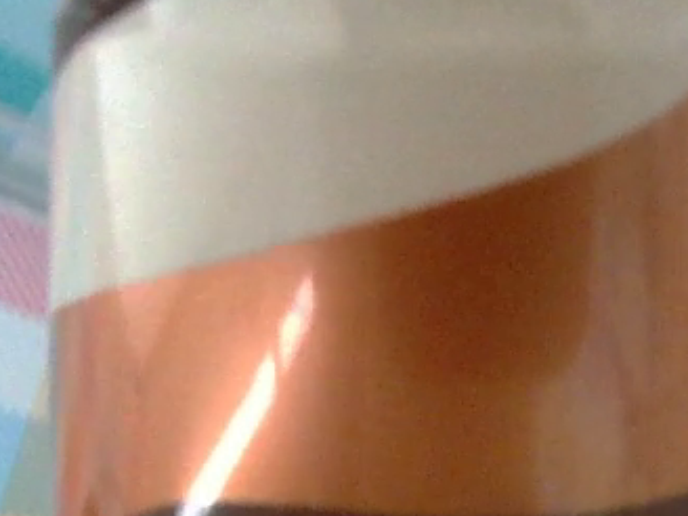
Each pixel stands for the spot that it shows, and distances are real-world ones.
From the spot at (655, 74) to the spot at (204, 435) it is 3.6 cm.
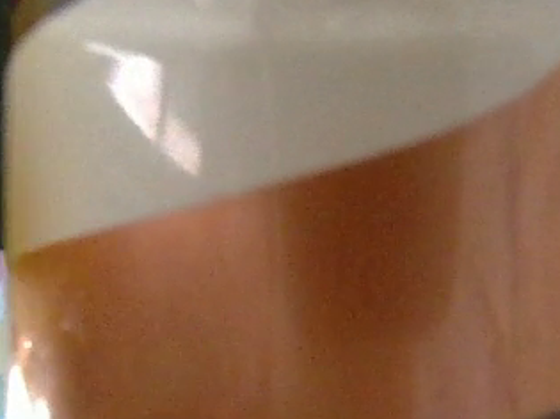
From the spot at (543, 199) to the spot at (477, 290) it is 0.9 cm.
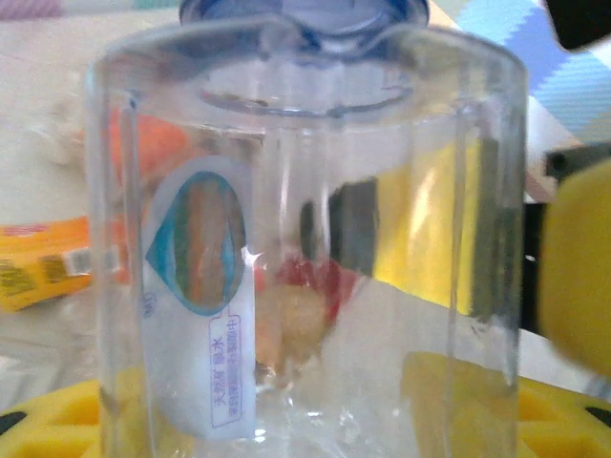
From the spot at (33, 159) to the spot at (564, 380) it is 60.1 cm.
